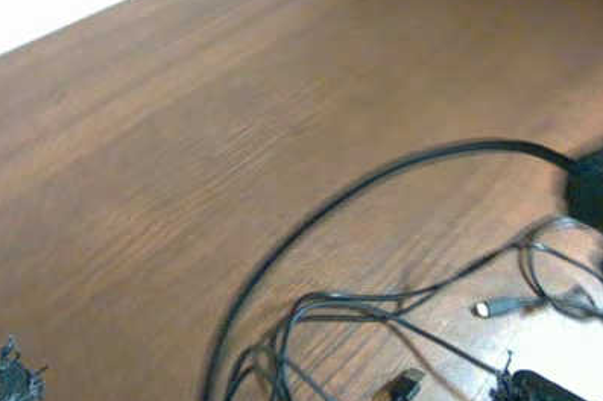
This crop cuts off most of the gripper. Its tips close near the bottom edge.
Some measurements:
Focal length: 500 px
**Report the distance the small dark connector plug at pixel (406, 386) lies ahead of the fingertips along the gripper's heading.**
Approximately 0.178m.

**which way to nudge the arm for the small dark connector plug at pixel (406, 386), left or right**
The answer is right.

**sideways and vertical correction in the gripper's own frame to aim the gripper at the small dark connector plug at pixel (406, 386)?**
Go 0.087m to the right and 0.176m down.

